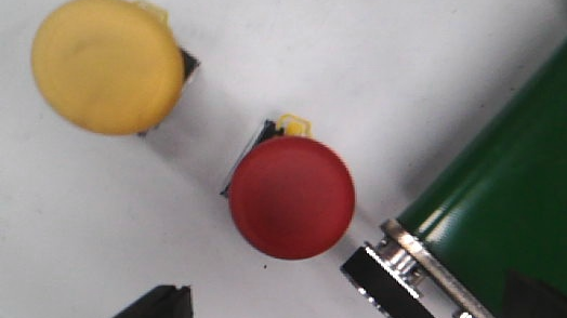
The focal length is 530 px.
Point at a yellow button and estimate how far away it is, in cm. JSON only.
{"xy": [106, 60], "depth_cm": 14.3}
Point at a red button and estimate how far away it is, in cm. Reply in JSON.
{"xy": [292, 197], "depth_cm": 15.9}
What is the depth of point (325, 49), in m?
0.229
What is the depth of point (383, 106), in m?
0.237
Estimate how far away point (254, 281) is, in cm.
23.7
